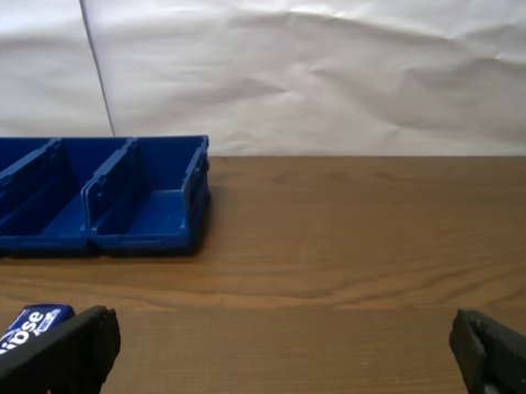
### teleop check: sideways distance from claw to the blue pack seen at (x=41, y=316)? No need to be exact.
20 cm left to line up with the blue pack seen at (x=41, y=316).

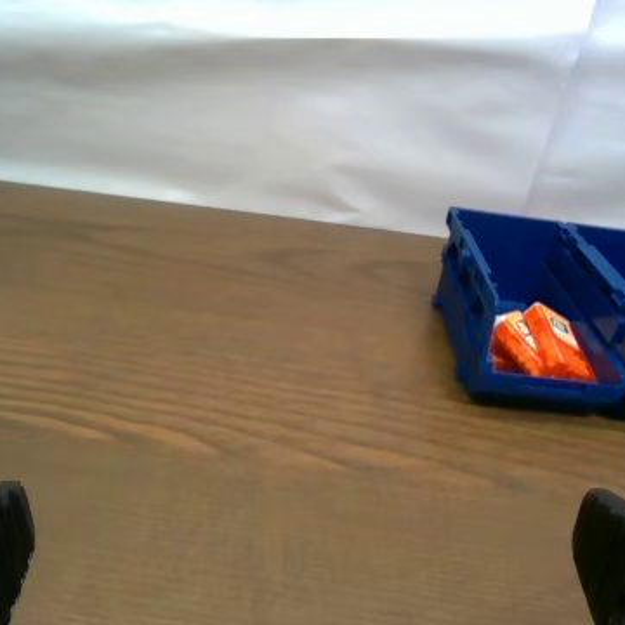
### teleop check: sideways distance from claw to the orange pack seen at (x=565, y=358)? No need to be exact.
17 cm right to line up with the orange pack seen at (x=565, y=358).

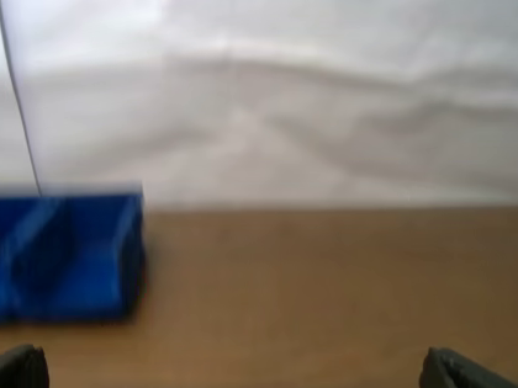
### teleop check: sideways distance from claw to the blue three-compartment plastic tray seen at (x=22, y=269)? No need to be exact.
20 cm left to line up with the blue three-compartment plastic tray seen at (x=22, y=269).

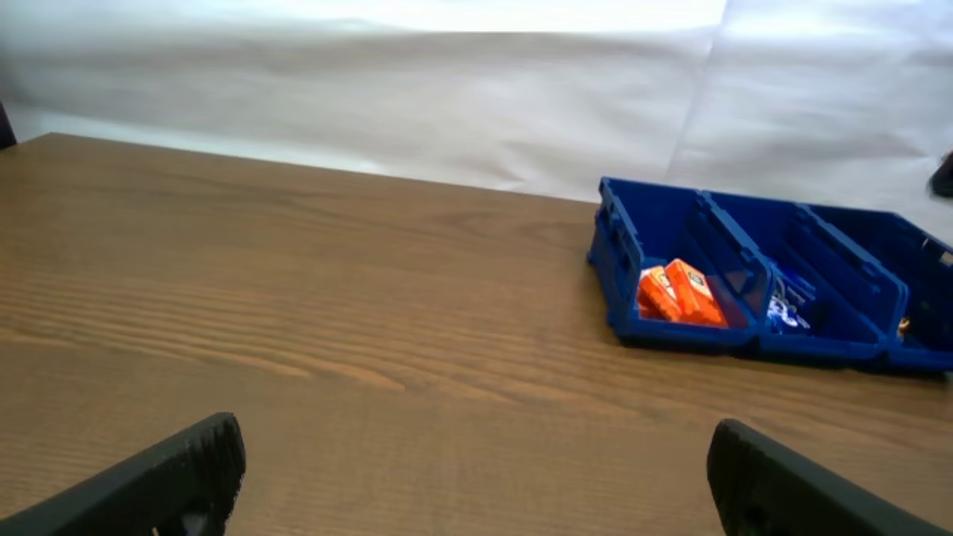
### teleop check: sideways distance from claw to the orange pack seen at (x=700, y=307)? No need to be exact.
17 cm right to line up with the orange pack seen at (x=700, y=307).

